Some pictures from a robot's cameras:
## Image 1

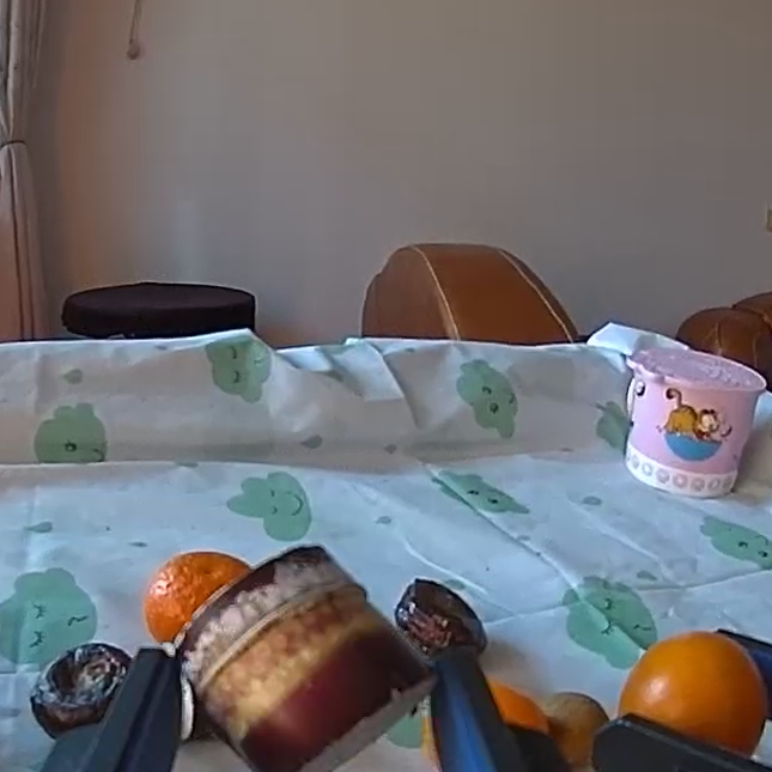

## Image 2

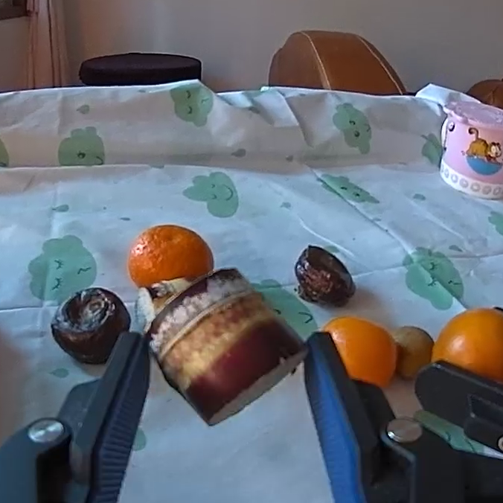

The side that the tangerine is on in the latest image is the left.
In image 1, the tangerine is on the right.
